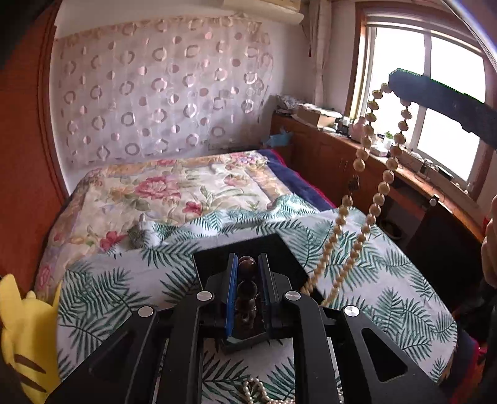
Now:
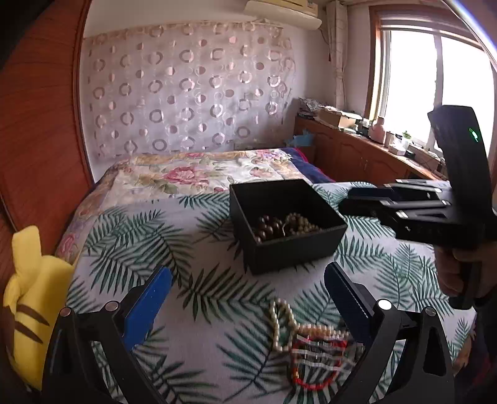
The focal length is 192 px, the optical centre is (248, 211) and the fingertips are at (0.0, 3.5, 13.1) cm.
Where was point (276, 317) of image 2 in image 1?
[249, 393]
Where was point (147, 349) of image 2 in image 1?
out of view
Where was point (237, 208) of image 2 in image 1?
[199, 275]
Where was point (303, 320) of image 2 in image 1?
[276, 394]
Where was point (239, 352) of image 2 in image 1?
out of view
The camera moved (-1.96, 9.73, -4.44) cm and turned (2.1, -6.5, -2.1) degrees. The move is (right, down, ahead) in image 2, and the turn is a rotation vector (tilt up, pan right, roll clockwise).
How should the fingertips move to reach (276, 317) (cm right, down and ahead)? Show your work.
In image 1: (249, 393)
Lens distortion: too large to triangulate
Depth by eye ≈ 17.4 cm
Right of the camera ≈ 2.9 cm
Down from the camera ≈ 10.8 cm
Offset = (right, down, depth) − fingertips = (2.9, 10.8, 17.4) − (0.0, 3.5, 13.1) = (2.9, 7.3, 4.3) cm
Is that point where the fingertips would close? no
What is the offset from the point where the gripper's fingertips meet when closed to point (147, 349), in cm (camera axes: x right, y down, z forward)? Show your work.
In image 1: out of view, so can't triangulate
Depth by eye ≈ 13.1 cm
Right of the camera ≈ -9.8 cm
Down from the camera ≈ 13.5 cm
Offset = (right, down, depth) − fingertips = (-9.8, 13.5, 13.1) − (0.0, 3.5, 13.1) = (-9.8, 10.0, 0.0) cm
Is that point where the fingertips would close? no
